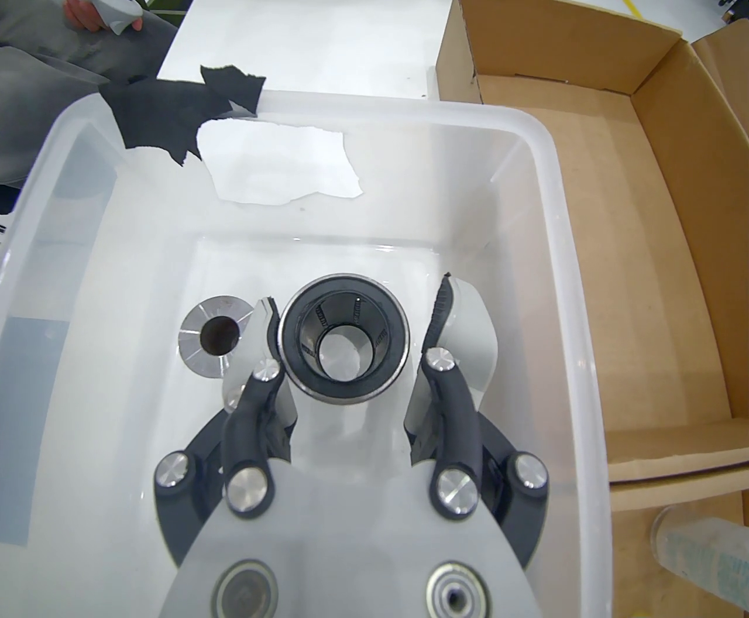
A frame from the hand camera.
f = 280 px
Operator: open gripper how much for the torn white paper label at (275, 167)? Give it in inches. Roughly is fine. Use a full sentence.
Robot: The span of the torn white paper label at (275, 167) from edge to edge is 3 inches.
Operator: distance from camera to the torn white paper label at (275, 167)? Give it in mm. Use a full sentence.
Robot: Looking through the camera, the torn white paper label at (275, 167) is about 137 millimetres away.
